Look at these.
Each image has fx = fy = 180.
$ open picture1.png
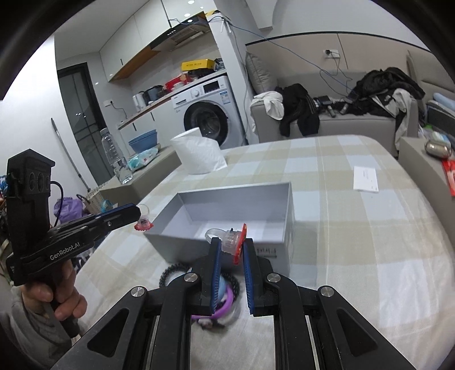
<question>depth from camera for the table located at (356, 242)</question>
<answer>6.8 in.</answer>
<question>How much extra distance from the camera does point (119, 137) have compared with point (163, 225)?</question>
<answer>70.3 in.</answer>
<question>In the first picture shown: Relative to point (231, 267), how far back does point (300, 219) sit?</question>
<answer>2.0 in.</answer>
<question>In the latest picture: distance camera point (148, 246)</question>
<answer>11.3 in.</answer>
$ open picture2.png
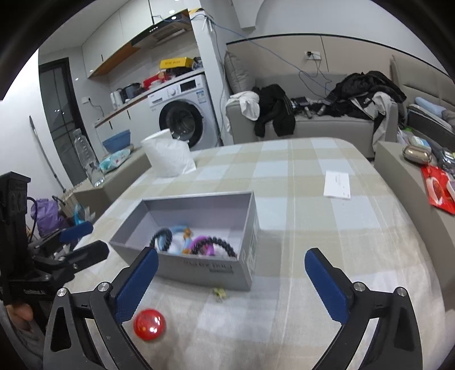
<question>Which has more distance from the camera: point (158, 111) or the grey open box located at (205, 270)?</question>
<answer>Point (158, 111).</answer>
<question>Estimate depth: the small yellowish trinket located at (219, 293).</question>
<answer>6.6 in.</answer>
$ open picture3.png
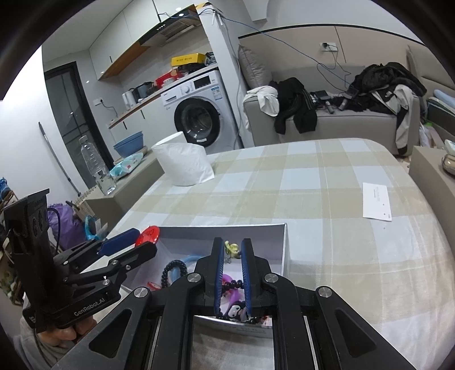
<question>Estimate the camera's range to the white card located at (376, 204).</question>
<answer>8.0 in.</answer>
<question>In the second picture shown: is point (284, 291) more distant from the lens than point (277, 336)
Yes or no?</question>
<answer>Yes.</answer>
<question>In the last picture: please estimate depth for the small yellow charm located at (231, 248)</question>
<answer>5.5 in.</answer>
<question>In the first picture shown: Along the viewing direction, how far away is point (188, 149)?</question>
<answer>19.0 in.</answer>
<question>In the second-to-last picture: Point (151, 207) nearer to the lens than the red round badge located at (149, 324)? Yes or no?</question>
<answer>No.</answer>
